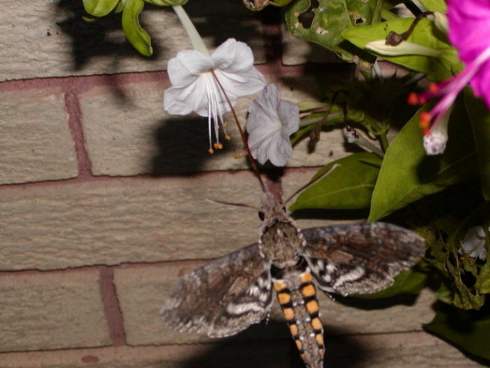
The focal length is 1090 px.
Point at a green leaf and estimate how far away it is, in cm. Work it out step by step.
Position in the image: (421, 167)
Endpoints: (368, 219), (469, 129)
Span in the image = sqrt((469 - 368)^2 + (219 - 129)^2) = 135 px
Real span: about 5.1 cm
Distance = focal length * real span / span in the image = 1090 * 5.1 / 135 = 41.2 cm
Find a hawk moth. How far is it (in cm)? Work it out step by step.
Position in the image: (289, 277)
Endpoints: (161, 313), (421, 240)
Span in the image = sqrt((421 - 161)^2 + (313 - 240)^2) = 270 px
Real span: about 9.8 cm
Distance = focal length * real span / span in the image = 1090 * 9.8 / 270 = 39.6 cm
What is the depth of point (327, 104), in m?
0.507
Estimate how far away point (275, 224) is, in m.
0.403
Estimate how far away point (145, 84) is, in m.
0.541
